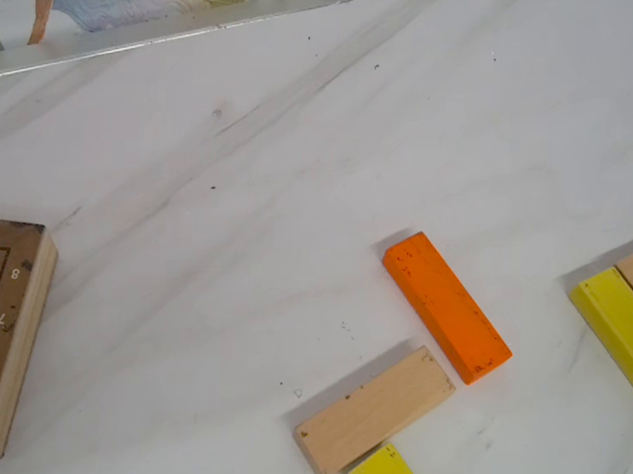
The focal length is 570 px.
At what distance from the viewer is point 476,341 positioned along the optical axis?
33.2 cm

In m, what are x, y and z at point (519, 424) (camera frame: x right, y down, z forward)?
(0.113, 0.101, 0.325)

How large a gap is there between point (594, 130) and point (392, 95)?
0.149m

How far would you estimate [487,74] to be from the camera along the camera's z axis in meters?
0.467

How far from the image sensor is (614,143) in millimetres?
445

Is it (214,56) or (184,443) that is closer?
(184,443)

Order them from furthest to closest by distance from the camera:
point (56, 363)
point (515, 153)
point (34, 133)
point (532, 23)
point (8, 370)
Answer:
point (532, 23) → point (515, 153) → point (34, 133) → point (56, 363) → point (8, 370)

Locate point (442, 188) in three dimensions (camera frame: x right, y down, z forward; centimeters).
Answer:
(8.3, -2.8, 40.6)

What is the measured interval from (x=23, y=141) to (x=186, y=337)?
17.8 centimetres

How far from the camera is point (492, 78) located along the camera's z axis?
0.466 meters

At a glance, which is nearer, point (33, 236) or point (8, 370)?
point (8, 370)

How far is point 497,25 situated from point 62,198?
36.1cm

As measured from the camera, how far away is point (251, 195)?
1.260ft

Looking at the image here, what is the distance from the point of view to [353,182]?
0.399 m

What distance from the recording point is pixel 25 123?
15.43 inches

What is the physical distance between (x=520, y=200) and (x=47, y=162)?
319mm

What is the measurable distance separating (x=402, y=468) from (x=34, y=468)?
191 millimetres

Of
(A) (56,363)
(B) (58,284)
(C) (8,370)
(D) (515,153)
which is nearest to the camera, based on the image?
(C) (8,370)

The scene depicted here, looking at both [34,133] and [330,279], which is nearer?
[330,279]

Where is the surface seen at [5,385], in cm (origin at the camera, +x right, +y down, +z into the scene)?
(-16.0, 7.2, 27.6)

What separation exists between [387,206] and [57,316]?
218 mm

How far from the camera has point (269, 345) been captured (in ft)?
1.082

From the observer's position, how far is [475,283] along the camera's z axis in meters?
0.369
